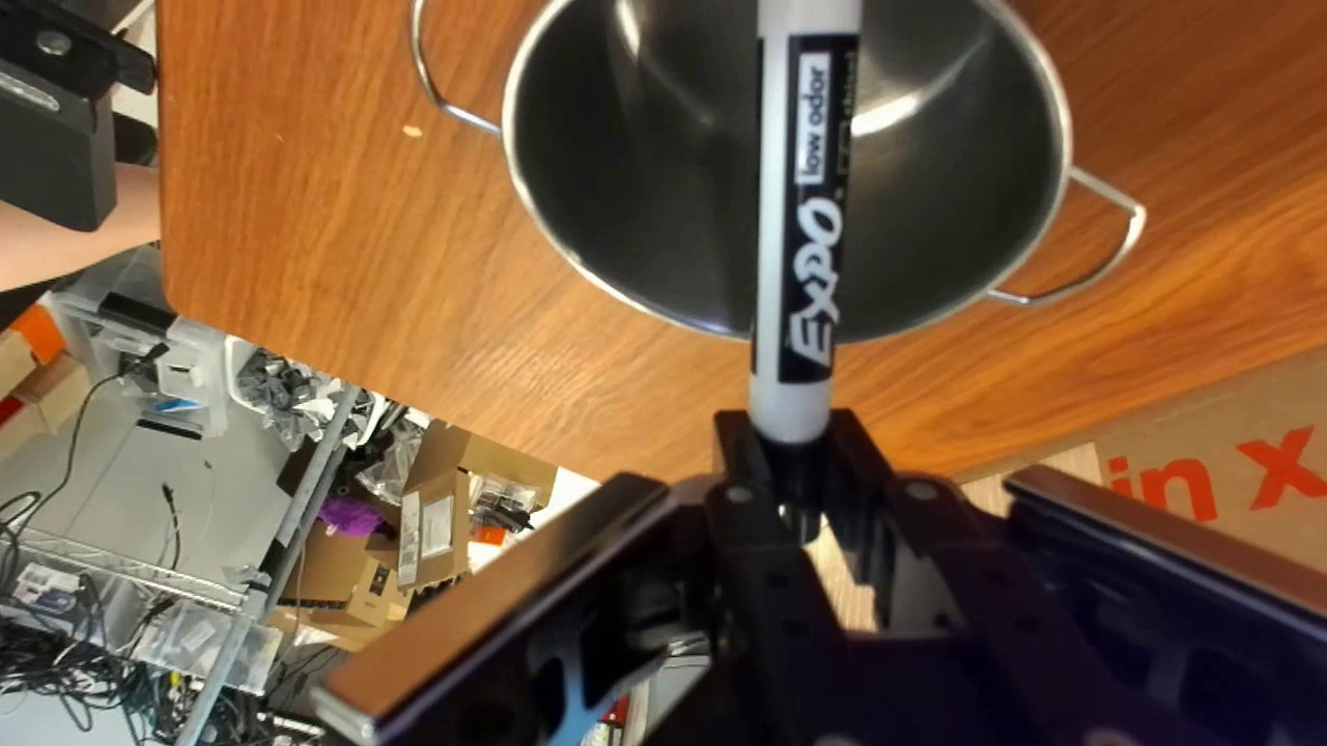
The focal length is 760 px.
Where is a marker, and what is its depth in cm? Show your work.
Position in the image: (794, 86)
Endpoints: (759, 221), (844, 223)
Span in the image = √((844 − 759)² + (223 − 221)²) = 85 px
Physical span ≈ 1.5 cm
Depth = focal length × physical span ÷ span in the image = 760 × 1.5 ÷ 85 = 13.4 cm
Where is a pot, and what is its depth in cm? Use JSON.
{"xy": [628, 131], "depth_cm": 18.6}
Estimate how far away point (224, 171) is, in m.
0.27
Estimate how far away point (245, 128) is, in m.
0.25
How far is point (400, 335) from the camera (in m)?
0.34
